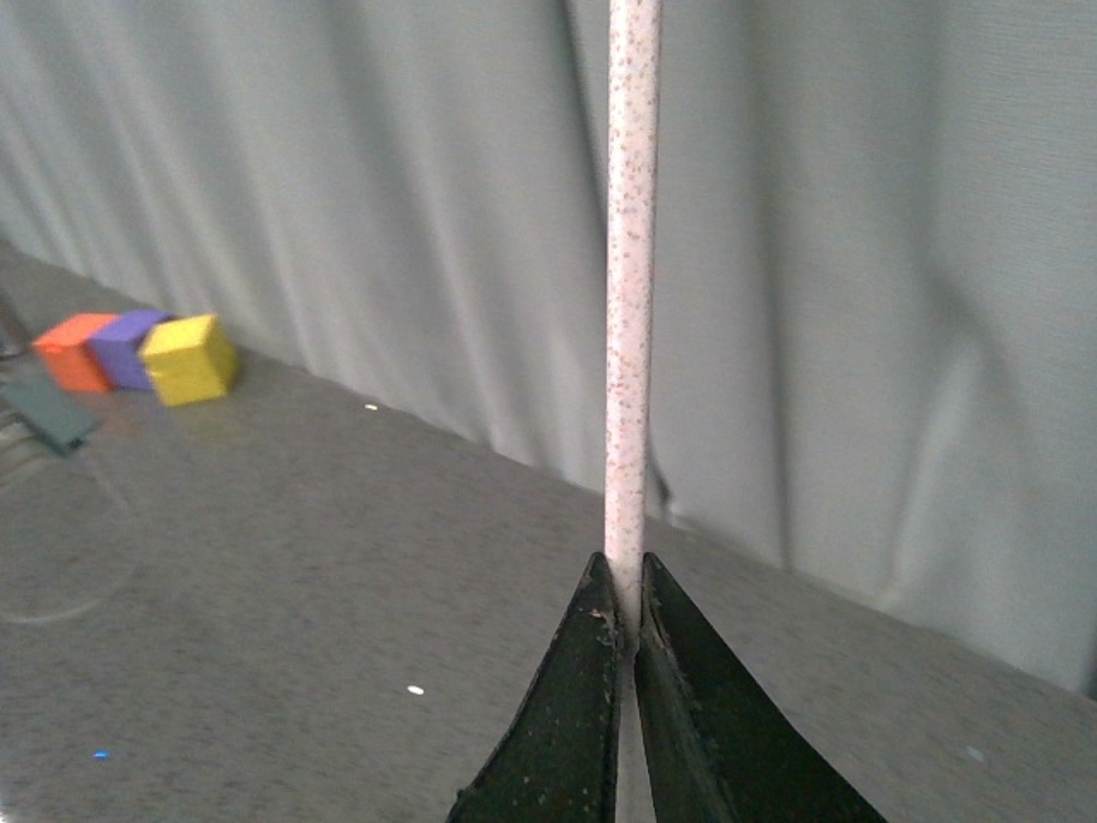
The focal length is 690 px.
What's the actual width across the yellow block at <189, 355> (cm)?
8.1 centimeters.
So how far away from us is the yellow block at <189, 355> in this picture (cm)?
64.3 centimeters.
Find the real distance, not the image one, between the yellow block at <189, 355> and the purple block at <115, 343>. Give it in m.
0.085 meters.
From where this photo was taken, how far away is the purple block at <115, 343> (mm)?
661 millimeters.
